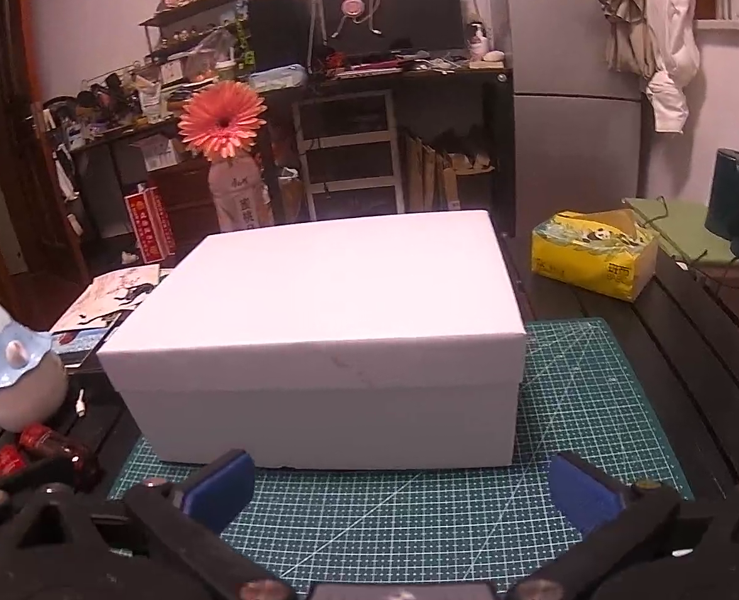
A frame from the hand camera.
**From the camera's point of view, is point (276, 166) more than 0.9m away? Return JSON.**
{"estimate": true}

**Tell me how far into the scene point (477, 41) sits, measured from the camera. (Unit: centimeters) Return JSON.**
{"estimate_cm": 177.2}

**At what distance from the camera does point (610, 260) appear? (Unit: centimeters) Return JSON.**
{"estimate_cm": 46.9}

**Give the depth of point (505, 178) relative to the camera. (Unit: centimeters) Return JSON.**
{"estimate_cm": 179.1}

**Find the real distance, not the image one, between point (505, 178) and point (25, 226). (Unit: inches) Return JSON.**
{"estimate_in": 113.8}

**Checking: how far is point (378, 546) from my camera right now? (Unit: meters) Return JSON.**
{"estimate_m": 0.266}

